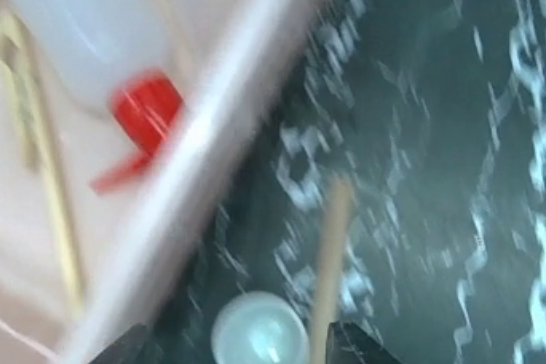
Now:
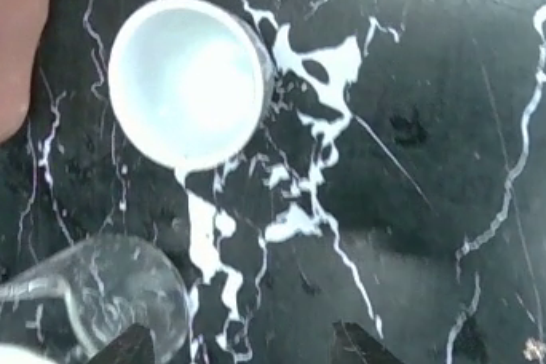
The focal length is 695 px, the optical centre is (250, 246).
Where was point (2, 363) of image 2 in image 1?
out of view
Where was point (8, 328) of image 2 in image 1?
out of view
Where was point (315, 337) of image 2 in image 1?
out of view
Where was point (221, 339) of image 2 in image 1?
out of view
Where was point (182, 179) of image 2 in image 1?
out of view
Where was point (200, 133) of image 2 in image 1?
out of view
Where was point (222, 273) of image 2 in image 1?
out of view
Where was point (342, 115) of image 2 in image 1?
out of view
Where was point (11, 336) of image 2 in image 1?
out of view
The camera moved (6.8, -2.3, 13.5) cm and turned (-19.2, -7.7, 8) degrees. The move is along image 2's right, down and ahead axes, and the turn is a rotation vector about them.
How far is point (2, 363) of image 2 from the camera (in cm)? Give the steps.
Same point in image 1: out of view, so can't triangulate
Depth ≈ 25.9 cm
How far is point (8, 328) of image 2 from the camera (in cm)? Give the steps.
Same point in image 1: out of view, so can't triangulate
Depth ≈ 26.0 cm
